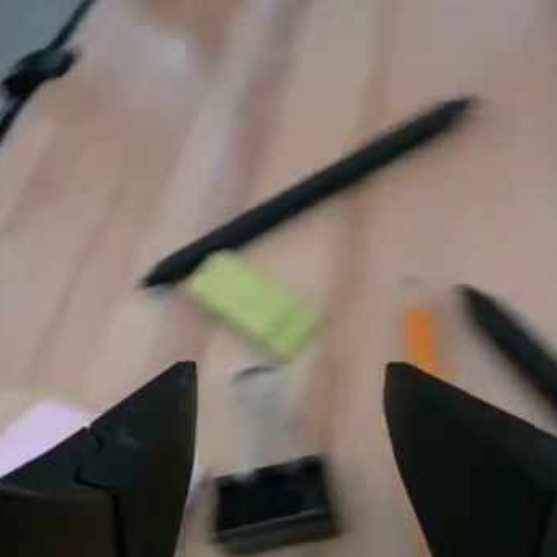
Query: My fingers vs the binder clip: how far apart, left to right?
Result: Left: 0.003 meters.
Query: Please estimate how far the green eraser lies ahead of the gripper tips along its pointing axis.
Result: 0.073 meters.
Query: Quick check: fingertips to the binder clip, along the approach axis, how far?
Result: 0.015 meters.
